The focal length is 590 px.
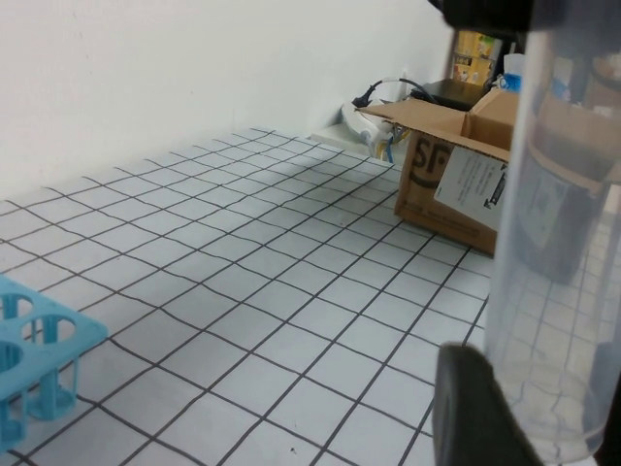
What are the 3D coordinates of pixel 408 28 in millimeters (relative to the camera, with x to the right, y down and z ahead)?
(229, -506, 1430)

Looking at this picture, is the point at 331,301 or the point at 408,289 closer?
the point at 331,301

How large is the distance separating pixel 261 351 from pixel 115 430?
0.388ft

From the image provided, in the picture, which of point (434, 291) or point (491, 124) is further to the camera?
point (491, 124)

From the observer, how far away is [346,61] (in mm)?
1179

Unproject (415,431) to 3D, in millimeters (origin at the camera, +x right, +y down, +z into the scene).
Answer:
(63, 118, 363)

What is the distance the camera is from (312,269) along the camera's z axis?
56.1 cm

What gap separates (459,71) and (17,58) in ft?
4.505

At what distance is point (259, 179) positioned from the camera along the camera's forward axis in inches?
31.75

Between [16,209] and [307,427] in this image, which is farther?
[16,209]

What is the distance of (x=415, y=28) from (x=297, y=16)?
60.8 cm

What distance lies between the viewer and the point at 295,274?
1.783 feet

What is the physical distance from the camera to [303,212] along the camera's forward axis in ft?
2.328

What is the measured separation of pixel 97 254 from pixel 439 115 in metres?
0.445

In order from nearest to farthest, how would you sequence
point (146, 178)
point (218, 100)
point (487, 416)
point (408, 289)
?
point (487, 416), point (408, 289), point (146, 178), point (218, 100)

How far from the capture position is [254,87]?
0.917 metres

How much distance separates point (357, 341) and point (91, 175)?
1.301 feet

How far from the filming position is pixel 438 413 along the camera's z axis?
0.108 metres

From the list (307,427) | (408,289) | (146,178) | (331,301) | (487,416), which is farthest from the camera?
(146,178)

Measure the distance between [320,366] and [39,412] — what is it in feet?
0.582

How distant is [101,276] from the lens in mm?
485

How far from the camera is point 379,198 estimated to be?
81.0cm

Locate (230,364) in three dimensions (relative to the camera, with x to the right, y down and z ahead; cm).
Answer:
(-5.6, 8.5, 40.0)
